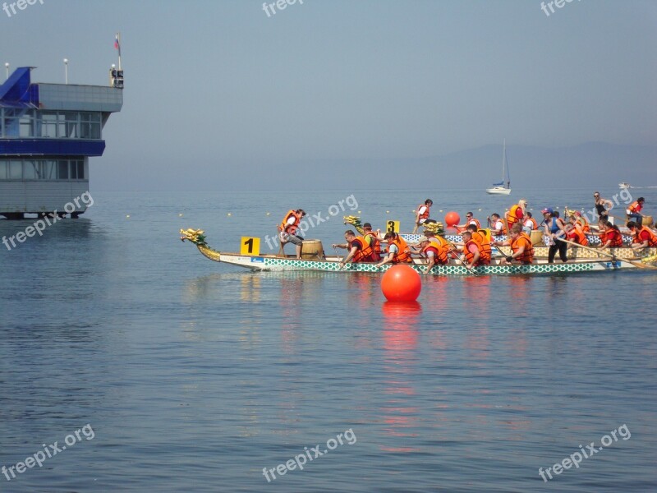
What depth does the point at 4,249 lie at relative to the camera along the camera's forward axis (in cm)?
5219

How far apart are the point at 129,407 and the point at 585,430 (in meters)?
7.27

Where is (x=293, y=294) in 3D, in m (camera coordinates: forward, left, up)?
(30.12, 1.10, -1.51)

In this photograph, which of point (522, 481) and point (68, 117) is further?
point (68, 117)

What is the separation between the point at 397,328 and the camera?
2362 cm

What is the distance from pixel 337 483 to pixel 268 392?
15.4 feet

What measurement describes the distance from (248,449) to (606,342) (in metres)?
11.2

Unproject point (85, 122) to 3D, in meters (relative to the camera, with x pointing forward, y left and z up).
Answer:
(73.75, 18.69, 9.58)

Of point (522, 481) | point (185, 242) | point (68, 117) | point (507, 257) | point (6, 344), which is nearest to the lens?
point (522, 481)

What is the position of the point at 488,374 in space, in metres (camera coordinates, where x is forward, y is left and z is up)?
(18.20, -3.04, -2.43)

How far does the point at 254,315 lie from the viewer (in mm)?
25891

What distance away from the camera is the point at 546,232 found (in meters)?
35.2

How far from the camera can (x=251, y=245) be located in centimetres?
3491

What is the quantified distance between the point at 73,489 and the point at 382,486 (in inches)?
152

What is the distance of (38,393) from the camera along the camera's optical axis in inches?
664

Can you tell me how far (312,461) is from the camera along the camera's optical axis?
13078mm

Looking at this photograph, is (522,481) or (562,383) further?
(562,383)

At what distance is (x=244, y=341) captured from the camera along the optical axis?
22.0 m

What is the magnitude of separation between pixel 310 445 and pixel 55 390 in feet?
18.8

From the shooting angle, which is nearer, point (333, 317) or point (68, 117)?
point (333, 317)

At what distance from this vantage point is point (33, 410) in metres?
15.7

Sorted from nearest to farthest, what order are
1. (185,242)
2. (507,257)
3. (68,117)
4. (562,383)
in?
(562,383) → (507,257) → (185,242) → (68,117)

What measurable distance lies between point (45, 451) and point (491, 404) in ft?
23.2
